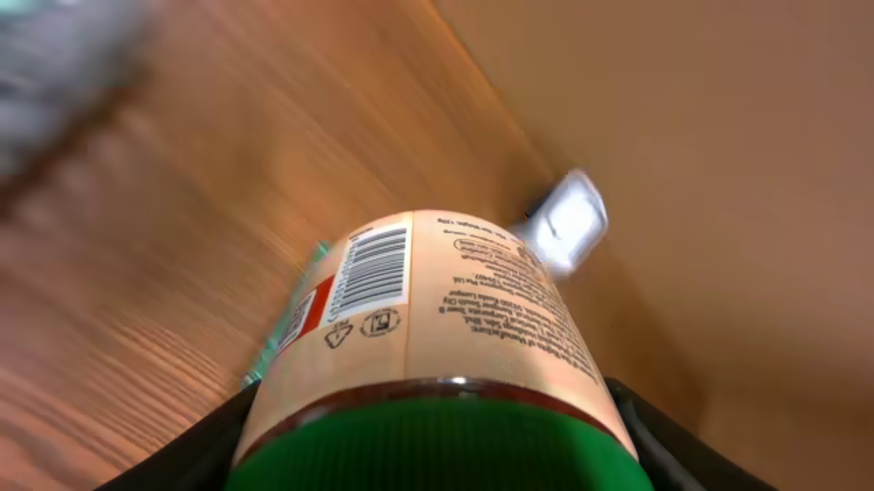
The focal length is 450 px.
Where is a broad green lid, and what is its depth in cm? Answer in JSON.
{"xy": [414, 443], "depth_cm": 5.7}
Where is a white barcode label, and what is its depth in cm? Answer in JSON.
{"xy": [372, 281], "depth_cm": 8.5}
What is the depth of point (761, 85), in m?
0.446
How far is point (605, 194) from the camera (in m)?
0.701
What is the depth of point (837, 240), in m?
0.536
